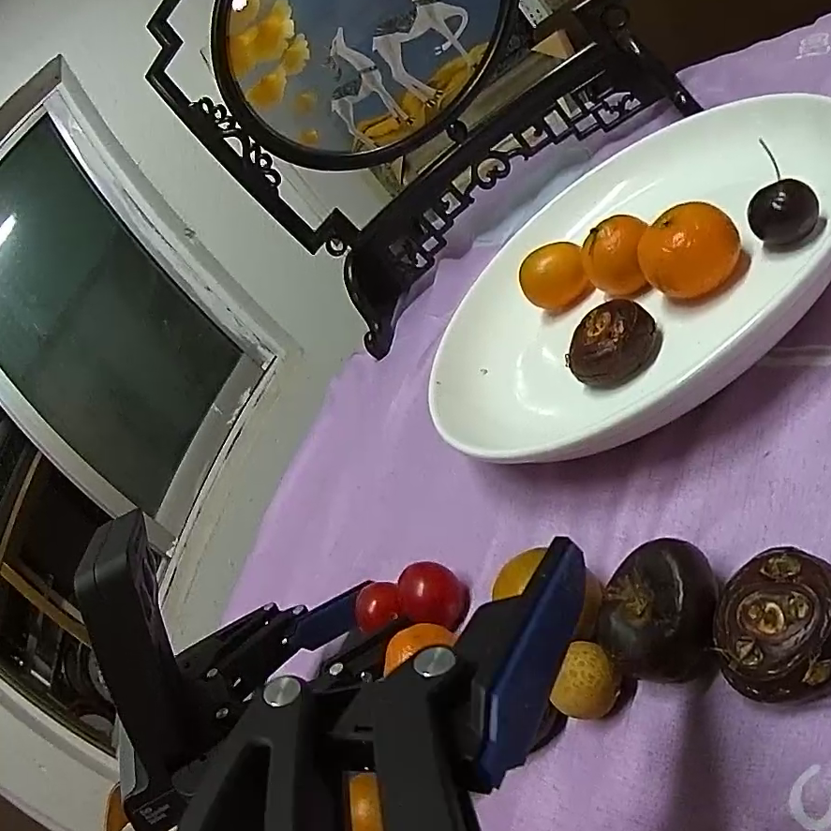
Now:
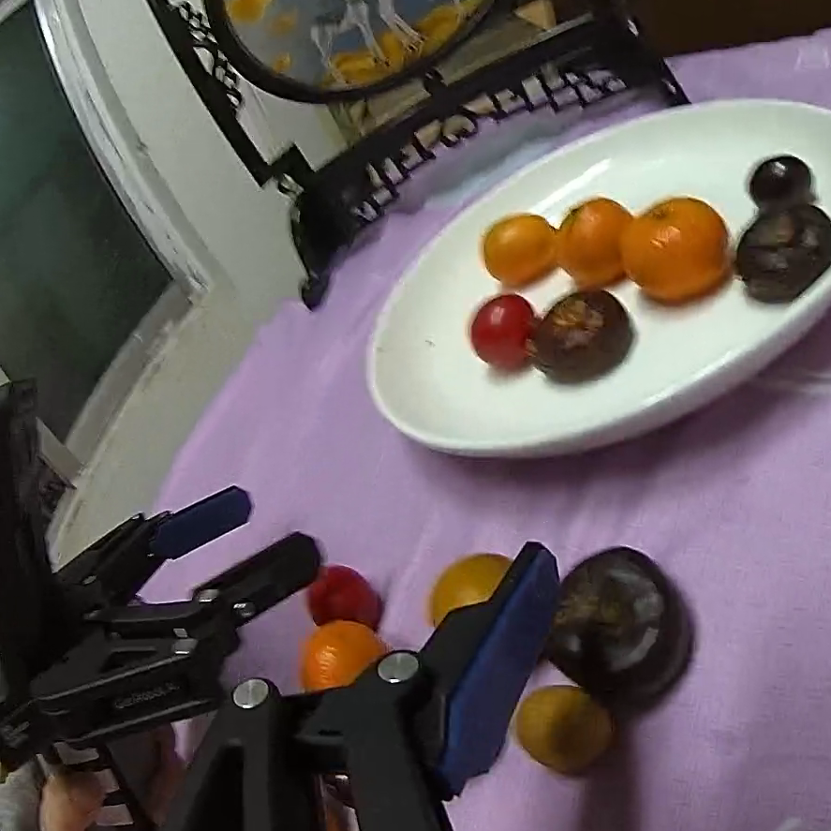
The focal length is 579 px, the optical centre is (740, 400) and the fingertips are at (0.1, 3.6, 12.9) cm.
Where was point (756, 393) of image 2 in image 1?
[774, 372]
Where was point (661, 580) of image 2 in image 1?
[696, 558]
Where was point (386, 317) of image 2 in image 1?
[441, 353]
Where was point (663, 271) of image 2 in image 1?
[675, 273]
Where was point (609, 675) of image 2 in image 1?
[650, 653]
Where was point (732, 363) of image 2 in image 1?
[739, 347]
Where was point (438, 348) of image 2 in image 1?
[491, 373]
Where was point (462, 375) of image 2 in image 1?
[512, 394]
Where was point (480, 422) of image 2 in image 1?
[529, 432]
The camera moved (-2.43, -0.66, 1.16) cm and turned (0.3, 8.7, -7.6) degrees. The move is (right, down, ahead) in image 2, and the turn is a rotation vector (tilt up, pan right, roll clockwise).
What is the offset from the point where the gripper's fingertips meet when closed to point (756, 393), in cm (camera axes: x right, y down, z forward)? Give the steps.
Same point in image 1: (774, 372)
Lens distortion: small
Corrected for the turn = (774, 372) rotated by (-0.3, -8.7, 7.6) degrees = (689, 374)
Parallax in x = 689 - 756 = -67 px
Pixels from centre = 689 - 740 = -51 px
Depth = (focal length × move right - pixels from centre × move ahead) / parallax = (579 × (-2.43) - (-51) × 1.16) / (-67) = (-1406.97 - (-59.16)) / (-67) = -1347.81 / (-67) = 20.1 cm
Right of the camera = (x - centre x) × depth / focal length = (756 - 740) × 20.1 / 579 = 0.6 cm
Down from the camera = (y - centre y) × depth / focal length = (393 - 400) × 20.1 / 579 = -0.2 cm
Offset = (right, down, depth) - fingertips = (0.6, -0.2, 20.1) - (0.1, 3.6, 12.9) = (0.5, -3.8, 7.2) cm
Would closing now pinch that exact spot? no
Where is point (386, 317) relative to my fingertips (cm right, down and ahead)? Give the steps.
Same point in image 1: (441, 353)
Lens distortion: too large to triangulate
Depth ≈ 25.4 cm
Right of the camera ≈ -18.1 cm
Down from the camera ≈ -4.2 cm
Offset = (right, down, depth) - fingertips = (-18.1, -4.2, 25.4) - (0.1, 3.6, 12.9) = (-18.2, -7.8, 12.5) cm
Would closing now pinch that exact spot? no
